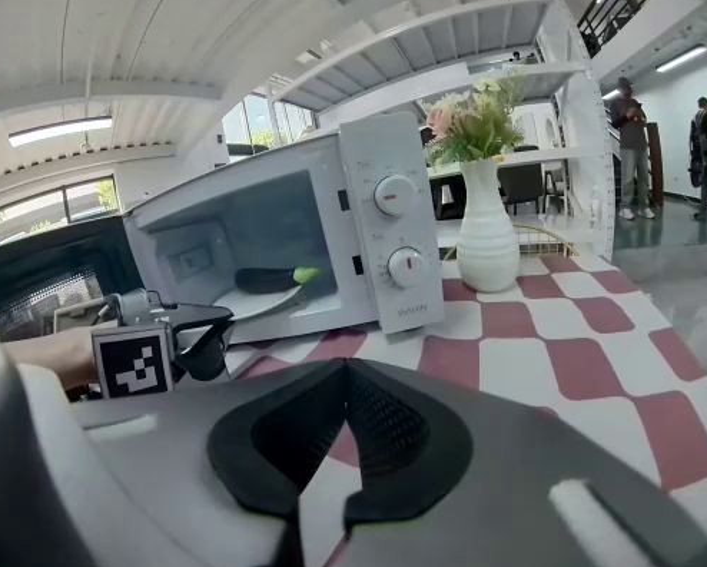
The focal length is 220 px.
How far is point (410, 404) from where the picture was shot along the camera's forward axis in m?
0.071

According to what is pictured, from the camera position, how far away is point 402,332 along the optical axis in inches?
10.92

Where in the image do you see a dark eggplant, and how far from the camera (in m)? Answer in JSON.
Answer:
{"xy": [269, 278], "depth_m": 0.327}

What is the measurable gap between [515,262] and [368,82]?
70.48 inches

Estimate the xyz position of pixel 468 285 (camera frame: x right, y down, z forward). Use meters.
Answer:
(0.190, 0.007, 0.335)

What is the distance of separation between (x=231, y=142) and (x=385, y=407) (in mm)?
5366

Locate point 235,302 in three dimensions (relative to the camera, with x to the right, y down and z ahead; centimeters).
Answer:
(-18.9, 3.4, 32.4)

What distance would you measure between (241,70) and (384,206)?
10.103 feet

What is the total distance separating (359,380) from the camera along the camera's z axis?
0.319 ft

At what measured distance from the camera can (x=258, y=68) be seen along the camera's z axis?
1.590 meters

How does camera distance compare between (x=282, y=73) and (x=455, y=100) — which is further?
(x=282, y=73)

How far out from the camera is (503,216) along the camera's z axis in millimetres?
274

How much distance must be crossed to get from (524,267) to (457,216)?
4.997 ft

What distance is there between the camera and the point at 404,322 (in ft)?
0.835

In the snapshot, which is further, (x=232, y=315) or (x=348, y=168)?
(x=232, y=315)

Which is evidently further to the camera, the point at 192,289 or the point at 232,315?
the point at 192,289

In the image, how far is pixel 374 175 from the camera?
19.2 centimetres

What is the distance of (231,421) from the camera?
0.184 ft
